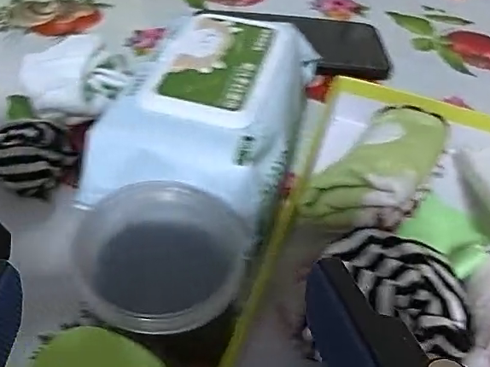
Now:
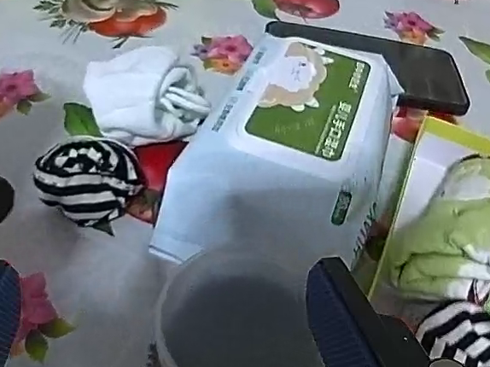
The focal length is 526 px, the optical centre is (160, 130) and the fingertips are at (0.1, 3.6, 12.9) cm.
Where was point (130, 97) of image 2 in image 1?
[59, 80]
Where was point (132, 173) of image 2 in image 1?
[67, 147]
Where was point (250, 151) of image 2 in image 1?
[159, 109]
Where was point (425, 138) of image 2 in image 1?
[342, 97]
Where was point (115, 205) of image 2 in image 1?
[50, 174]
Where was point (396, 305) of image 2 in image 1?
[312, 241]
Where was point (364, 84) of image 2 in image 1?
[268, 46]
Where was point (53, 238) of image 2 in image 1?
out of view
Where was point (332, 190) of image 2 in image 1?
[234, 136]
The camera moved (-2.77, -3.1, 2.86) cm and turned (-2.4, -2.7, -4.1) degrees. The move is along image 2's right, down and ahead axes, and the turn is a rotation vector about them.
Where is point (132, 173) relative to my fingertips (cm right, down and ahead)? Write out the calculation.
Match in image 1: (67, 147)
Lens distortion: small
With the camera's turn undone = (67, 147) rotated by (2.4, 2.7, 4.1) degrees = (92, 119)
Disparity in y = 119 − 173 = -54 px
Pixels from centre = 119 − 130 = -11 px
Depth = (focal length × move down − pixels from centre × move ahead) / disparity = (526 × (-3.1) − (-11) × 2.86) / (-54) = (-1630.6 − (-31.46)) / (-54) = -1599.14 / (-54) = 29.6 cm
Right of the camera = (x − centre x) × depth / focal length = (132 − 160) × 29.6 / 526 = -1.6 cm
Down from the camera = (y − centre y) × depth / focal length = (173 − 130) × 29.6 / 526 = 2.4 cm
Offset = (right, down, depth) − fingertips = (-1.6, 2.4, 29.6) − (0.1, 3.6, 12.9) = (-1.7, -1.2, 16.7) cm
Between the fingers? no
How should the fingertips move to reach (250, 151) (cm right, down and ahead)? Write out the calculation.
Match in image 1: (159, 109)
Lens distortion: small
With the camera's turn undone = (159, 109) rotated by (2.4, 2.7, 4.1) degrees = (186, 88)
Disparity in x = 186 − 250 = -64 px
Pixels from centre = 186 − 160 = 26 px
Depth = (focal length × move right − pixels from centre × move ahead) / disparity = (526 × (-2.77) − 26 × 2.86) / (-64) = (-1457.02 − 74.36) / (-64) = -1531.38 / (-64) = 23.9 cm
Right of the camera = (x − centre x) × depth / focal length = (250 − 160) × 23.9 / 526 = 4.1 cm
Down from the camera = (y − centre y) × depth / focal length = (151 − 130) × 23.9 / 526 = 1.0 cm
Offset = (right, down, depth) − fingertips = (4.1, 1.0, 23.9) − (0.1, 3.6, 12.9) = (4.0, -2.6, 11.0) cm
Between the fingers? no
